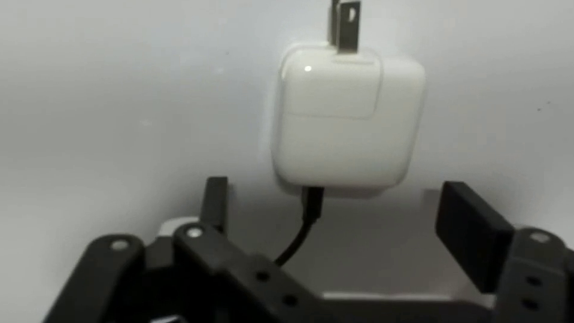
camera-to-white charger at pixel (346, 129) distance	14cm
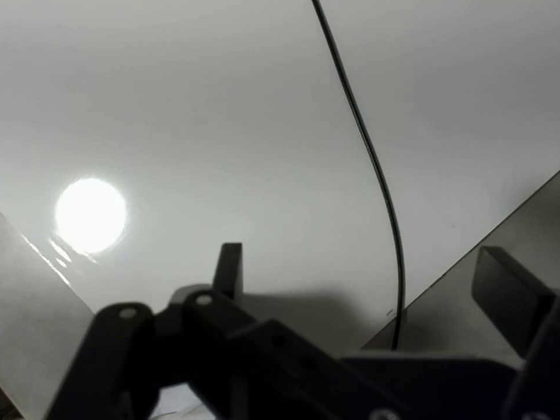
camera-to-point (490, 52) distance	34cm
